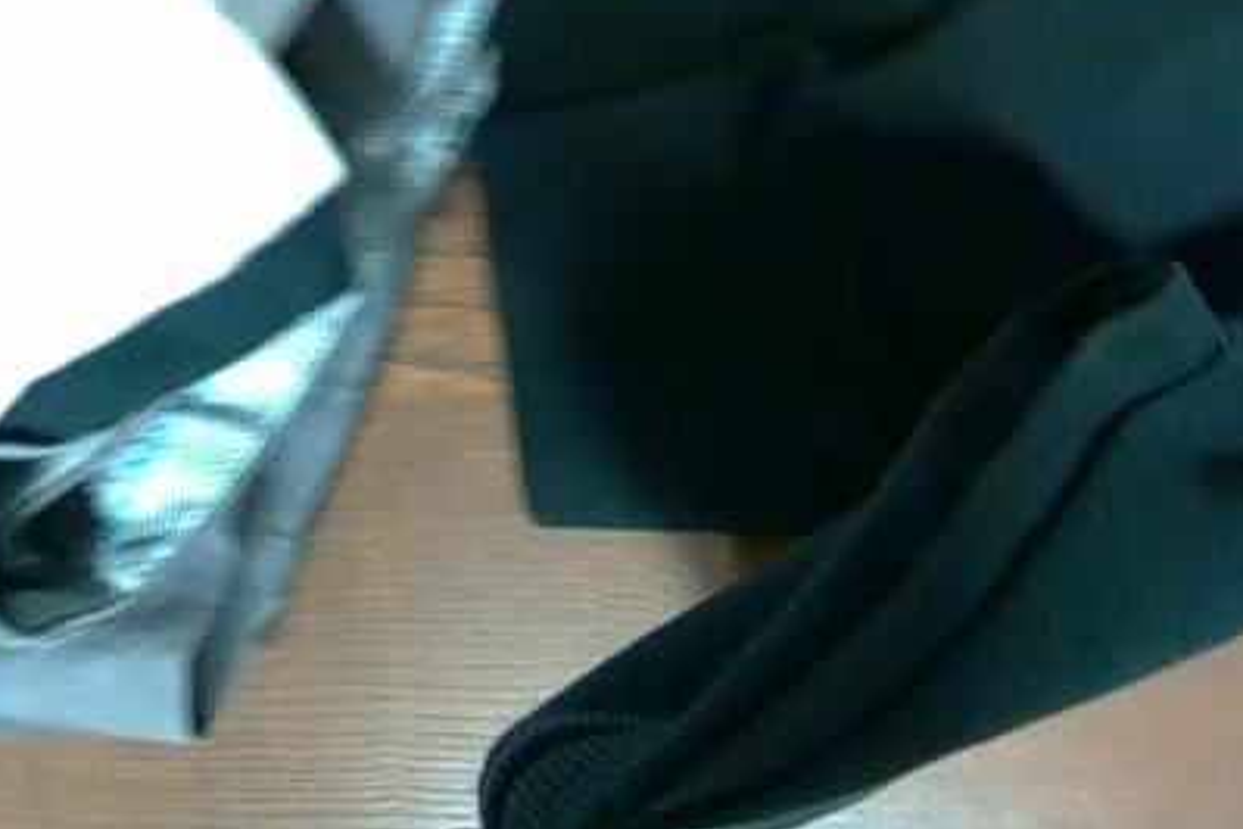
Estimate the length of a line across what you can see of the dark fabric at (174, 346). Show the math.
Actual size ≈ 7.6 cm
Opposite edges: (24, 441), (343, 240)
Apparent size = √((343 − 24)² + (441 − 240)²) = 377 px
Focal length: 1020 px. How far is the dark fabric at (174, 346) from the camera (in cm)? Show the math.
Depth = focal length × actual size ÷ apparent size = 1020 × 7.6 ÷ 377 = 20.6 cm
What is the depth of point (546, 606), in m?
0.279
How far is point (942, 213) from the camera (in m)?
0.258
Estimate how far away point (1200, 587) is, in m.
0.248
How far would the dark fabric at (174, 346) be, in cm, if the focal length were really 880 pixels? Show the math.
Depth = focal length × actual size ÷ apparent size = 880 × 7.6 ÷ 377 = 17.7 cm
